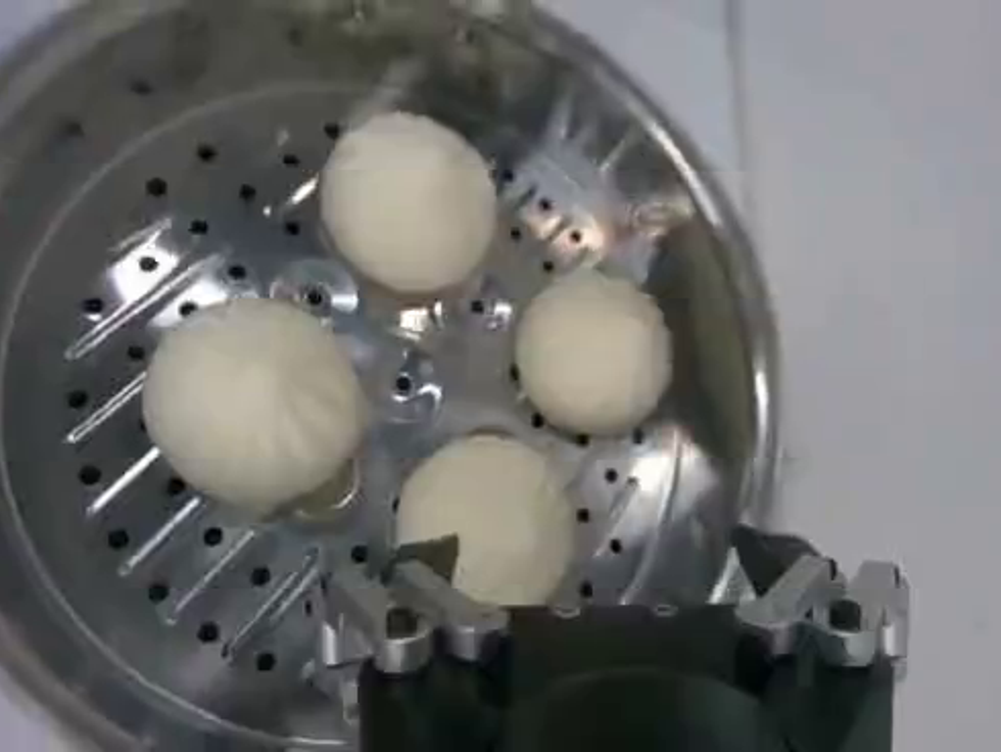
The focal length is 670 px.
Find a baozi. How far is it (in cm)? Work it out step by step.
Pixel: (407, 199)
Edges: (326, 162), (491, 244)
Apparent size = √((491 - 326)² + (244 - 162)²) = 184 px
Actual size ≈ 7.2 cm
Distance from the camera = focal length × actual size / apparent size = 670 × 7.2 / 184 = 26.2 cm
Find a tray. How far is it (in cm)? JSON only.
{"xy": [115, 266], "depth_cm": 25.4}
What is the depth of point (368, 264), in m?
0.270
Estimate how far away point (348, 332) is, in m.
0.288
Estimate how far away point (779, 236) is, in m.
0.574
